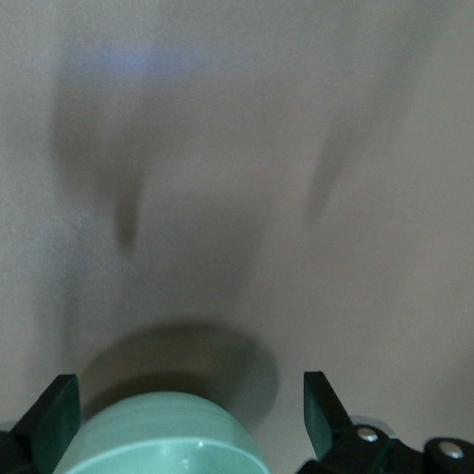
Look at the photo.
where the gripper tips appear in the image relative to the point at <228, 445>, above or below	above
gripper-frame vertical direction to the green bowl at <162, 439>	down
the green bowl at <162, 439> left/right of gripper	left
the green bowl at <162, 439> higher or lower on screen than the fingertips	lower
